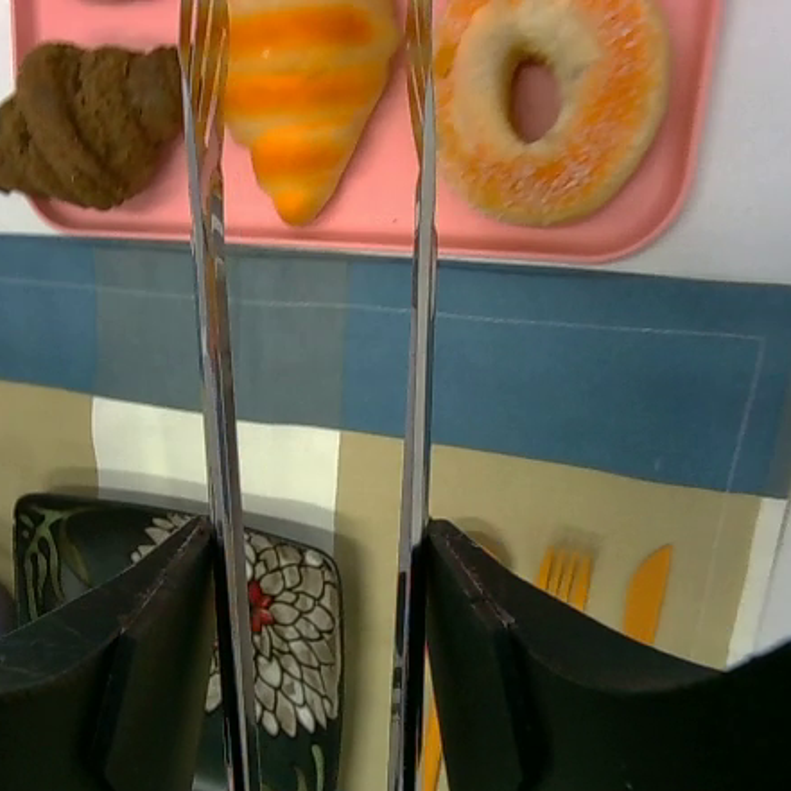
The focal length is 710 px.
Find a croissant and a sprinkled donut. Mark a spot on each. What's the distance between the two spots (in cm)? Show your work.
Croissant: pixel (307, 79), depth ≈ 26.4 cm
Sprinkled donut: pixel (601, 45), depth ≈ 23.4 cm
Gap across the image ≈ 9.9 cm
Depth gap = 26.4 - 23.4 = 3.0 cm
Straight-line distance = √(gap across the image² + depth gap²) = √(9.9² + 3.0²) = 10.3 cm
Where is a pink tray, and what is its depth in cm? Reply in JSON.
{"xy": [366, 216], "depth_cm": 30.6}
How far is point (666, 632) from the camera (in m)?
0.297
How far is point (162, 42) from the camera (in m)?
0.322
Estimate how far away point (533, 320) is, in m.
0.292
